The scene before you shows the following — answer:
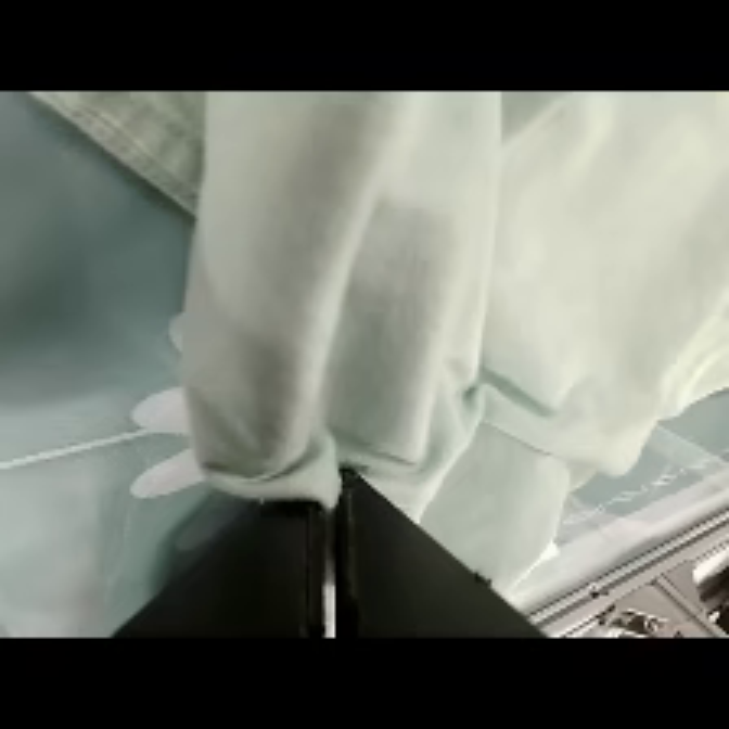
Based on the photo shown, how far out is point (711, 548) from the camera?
1.622ft

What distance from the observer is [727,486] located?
17.58 inches

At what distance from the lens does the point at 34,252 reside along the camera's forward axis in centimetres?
12.6

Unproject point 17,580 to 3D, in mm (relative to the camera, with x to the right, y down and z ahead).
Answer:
(-71, 45, 173)

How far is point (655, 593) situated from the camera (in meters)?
0.449

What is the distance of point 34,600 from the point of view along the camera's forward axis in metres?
0.180

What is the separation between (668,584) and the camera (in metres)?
0.455

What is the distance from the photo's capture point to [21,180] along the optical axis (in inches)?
4.65

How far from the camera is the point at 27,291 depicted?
129 mm

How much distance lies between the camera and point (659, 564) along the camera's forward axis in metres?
0.446
